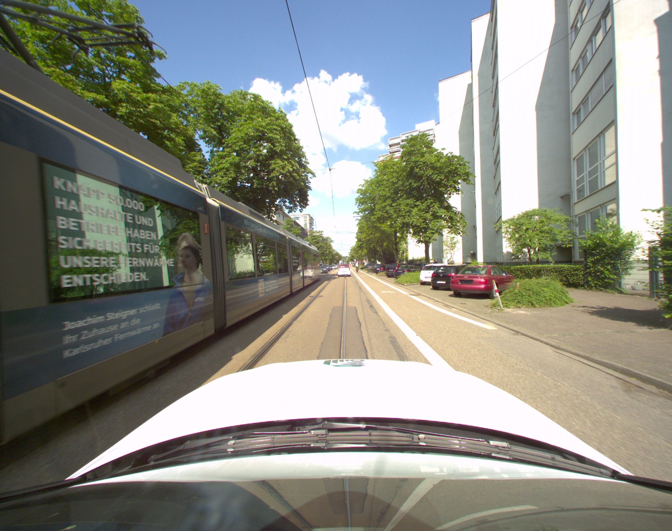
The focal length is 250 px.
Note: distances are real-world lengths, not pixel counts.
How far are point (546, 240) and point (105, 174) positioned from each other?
63.0ft

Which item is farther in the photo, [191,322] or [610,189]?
[610,189]

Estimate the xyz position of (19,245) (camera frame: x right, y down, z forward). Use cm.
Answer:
(-257, -14, 201)

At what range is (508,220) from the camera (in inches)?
670

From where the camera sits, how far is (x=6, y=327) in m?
1.91

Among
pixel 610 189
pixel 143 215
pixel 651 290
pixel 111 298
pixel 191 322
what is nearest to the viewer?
pixel 111 298

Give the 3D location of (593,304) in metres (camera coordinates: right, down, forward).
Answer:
(8.20, 1.29, 8.16)

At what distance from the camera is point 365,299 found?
36.3ft

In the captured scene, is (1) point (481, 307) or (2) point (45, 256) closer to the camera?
(2) point (45, 256)

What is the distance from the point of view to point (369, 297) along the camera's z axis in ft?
38.4

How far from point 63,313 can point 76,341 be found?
28 cm

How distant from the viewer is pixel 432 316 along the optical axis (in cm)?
743

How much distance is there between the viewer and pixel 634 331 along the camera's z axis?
499 cm

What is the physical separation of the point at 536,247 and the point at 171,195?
19.5 m

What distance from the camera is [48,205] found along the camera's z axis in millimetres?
2186

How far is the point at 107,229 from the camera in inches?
108

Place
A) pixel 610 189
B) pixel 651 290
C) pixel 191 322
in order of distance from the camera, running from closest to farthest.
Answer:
pixel 191 322 < pixel 651 290 < pixel 610 189

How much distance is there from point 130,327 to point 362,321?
4.90 metres

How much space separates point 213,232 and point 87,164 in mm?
2447

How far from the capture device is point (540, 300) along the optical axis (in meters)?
8.23

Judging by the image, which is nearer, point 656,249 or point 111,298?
point 111,298

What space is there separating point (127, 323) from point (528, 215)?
20.0m

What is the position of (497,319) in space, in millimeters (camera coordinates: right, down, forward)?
(4161, 1442, 6691)
